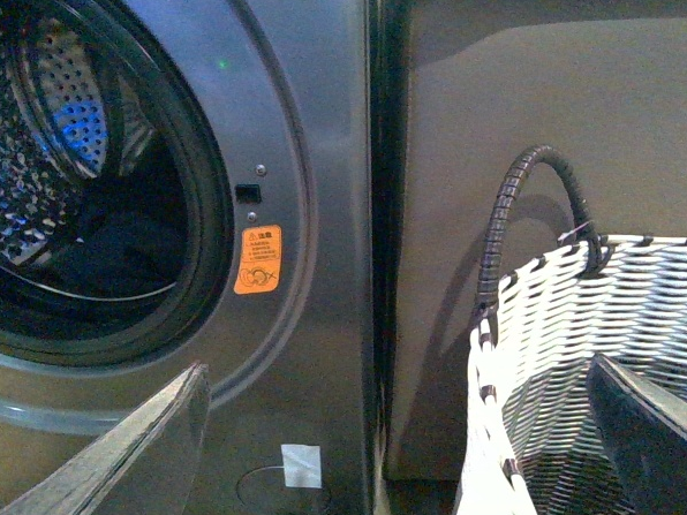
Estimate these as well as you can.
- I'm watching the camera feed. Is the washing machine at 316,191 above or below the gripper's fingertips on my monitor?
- above
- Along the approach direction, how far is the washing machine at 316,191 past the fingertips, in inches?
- 9.0 in
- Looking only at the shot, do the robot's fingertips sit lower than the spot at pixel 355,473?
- no
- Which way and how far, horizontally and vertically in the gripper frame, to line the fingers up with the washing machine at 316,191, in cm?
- left: 3.2 cm / down: 4.7 cm
